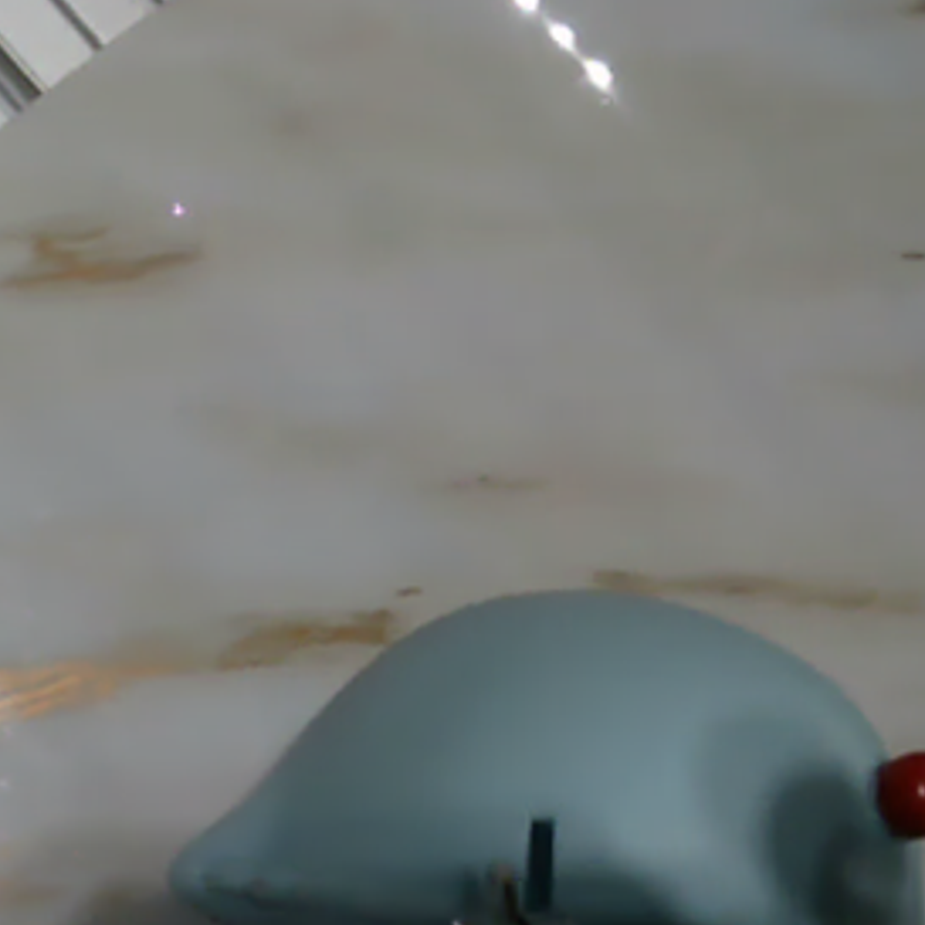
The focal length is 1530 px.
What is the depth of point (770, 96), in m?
0.382
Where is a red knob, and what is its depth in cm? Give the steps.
Pixel: (923, 787)
Endpoints: (919, 753), (919, 838)
Size in the image = 838 − 753 = 85 px
Physical size ≈ 1.3 cm
Depth = focal length × physical size / size in the image = 1530 × 1.3 / 85 = 23.4 cm
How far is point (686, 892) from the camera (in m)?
0.239
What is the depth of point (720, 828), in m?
0.241
